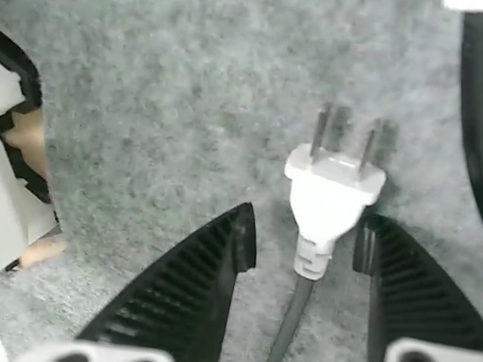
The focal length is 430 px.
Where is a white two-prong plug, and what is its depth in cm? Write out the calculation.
Position in the image: (334, 186)
Opposite edges: (285, 165), (359, 218)
Apparent size = sqrt((359 - 285)^2 + (218 - 165)^2) = 91 px
Actual size ≈ 2.6 cm
Distance = focal length * actual size / apparent size = 430 * 2.6 / 91 = 12.3 cm
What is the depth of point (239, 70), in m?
0.123
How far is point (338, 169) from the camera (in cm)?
12.3
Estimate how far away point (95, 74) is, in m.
0.141
